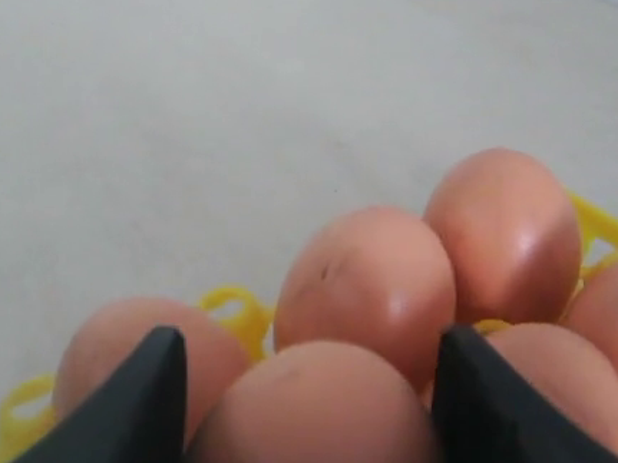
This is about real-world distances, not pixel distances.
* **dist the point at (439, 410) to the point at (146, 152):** 246 mm
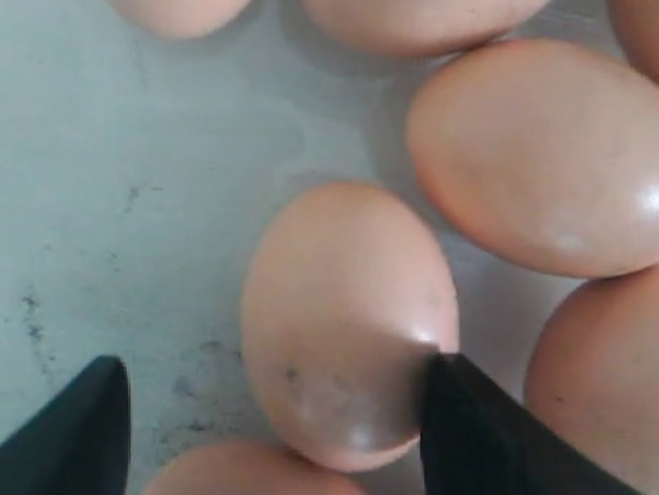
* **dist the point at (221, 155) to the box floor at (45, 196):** 42 mm
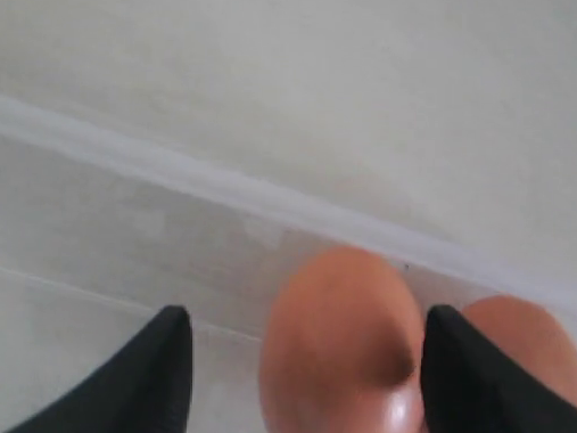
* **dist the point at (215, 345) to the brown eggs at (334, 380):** 56 mm
